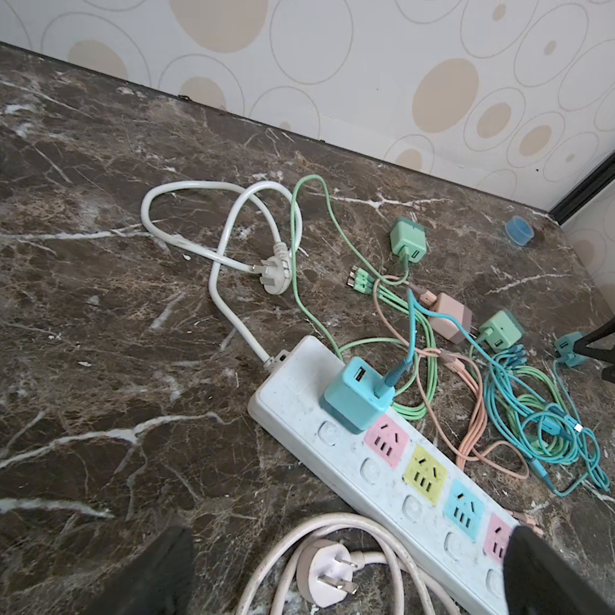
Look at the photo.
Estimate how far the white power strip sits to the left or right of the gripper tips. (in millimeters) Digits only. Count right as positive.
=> +31
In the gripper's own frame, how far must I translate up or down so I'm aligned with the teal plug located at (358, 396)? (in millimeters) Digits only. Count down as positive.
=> +64
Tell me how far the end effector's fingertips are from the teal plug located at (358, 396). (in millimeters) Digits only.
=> 166
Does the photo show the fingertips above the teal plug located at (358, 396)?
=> no
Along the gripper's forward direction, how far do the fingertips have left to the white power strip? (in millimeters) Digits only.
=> 154
